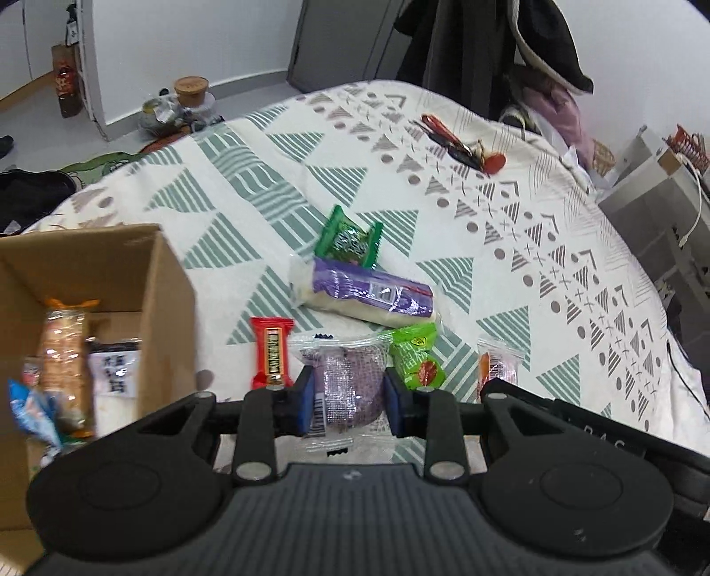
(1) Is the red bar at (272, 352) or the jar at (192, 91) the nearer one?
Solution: The red bar is nearer the lens.
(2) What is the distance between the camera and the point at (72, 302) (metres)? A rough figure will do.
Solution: Somewhere near 0.19 meters.
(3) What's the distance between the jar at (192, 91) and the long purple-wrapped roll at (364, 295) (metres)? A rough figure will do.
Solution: approx 1.14 meters
